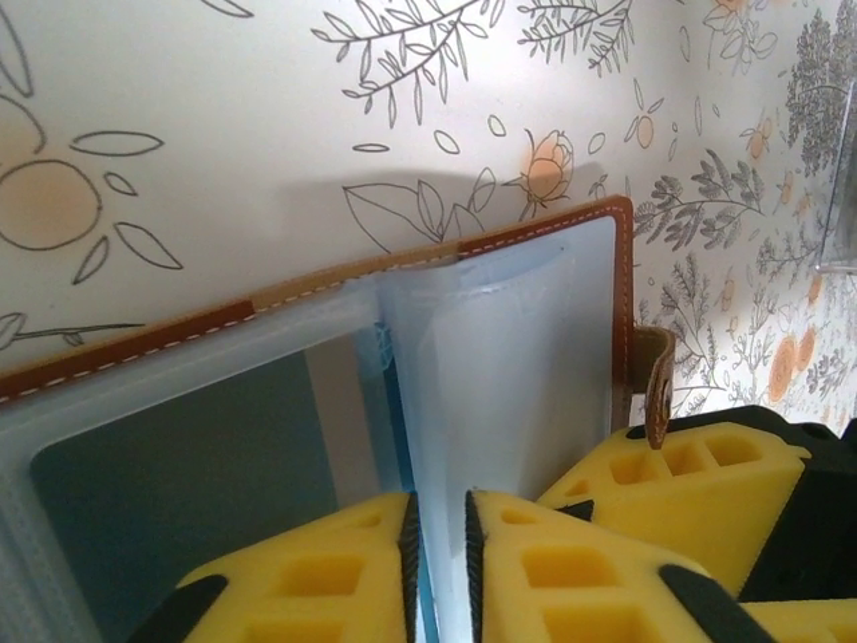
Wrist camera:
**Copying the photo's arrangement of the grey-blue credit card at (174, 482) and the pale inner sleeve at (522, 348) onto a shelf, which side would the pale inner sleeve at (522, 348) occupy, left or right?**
right

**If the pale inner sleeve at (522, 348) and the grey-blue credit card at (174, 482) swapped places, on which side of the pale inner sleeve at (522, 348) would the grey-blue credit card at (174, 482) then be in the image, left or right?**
right

